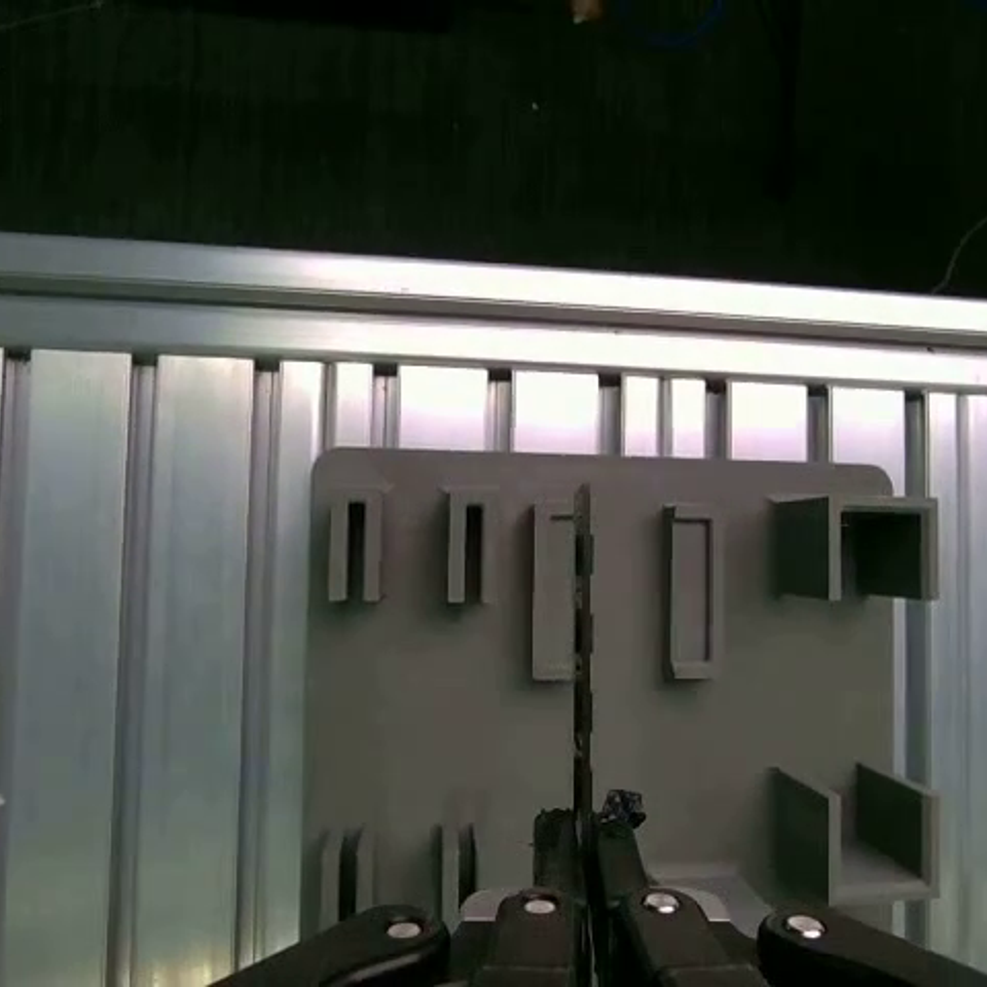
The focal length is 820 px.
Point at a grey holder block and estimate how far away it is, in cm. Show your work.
Pixel: (899, 560)
Edge pixels: (774, 549), (936, 549)
Apparent span = 936 - 774 = 162 px
Physical span ~ 5.1 cm
Depth = focal length * physical span / apparent span = 820 * 5.1 / 162 = 25.8 cm
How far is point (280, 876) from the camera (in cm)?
26.6
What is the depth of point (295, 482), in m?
0.272
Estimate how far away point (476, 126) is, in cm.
110.9
